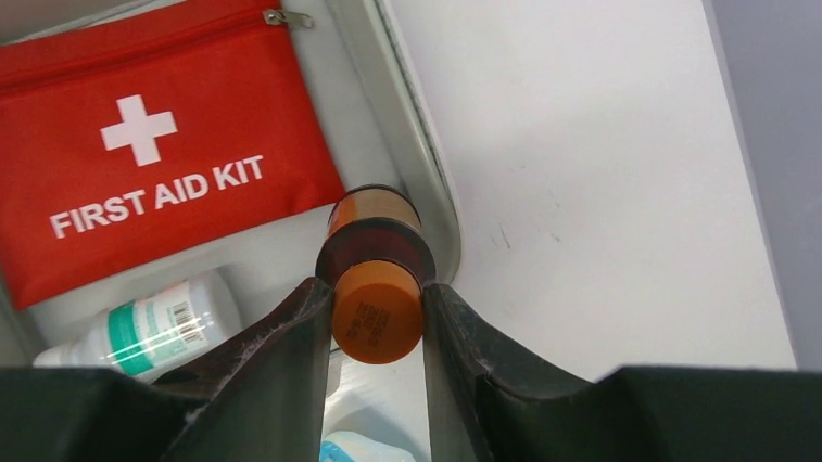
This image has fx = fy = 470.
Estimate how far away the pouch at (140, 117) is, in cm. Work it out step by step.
Physical span ~ 12.9 cm
Opposite edges: (108, 23), (185, 249)
Apparent span = sqrt((185 - 108)**2 + (249 - 23)**2) = 239 px
Distance = focal length * physical span / apparent span = 470 * 12.9 / 239 = 25.4 cm
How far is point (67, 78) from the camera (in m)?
0.244
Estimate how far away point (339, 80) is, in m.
0.284
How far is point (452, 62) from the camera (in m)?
0.302
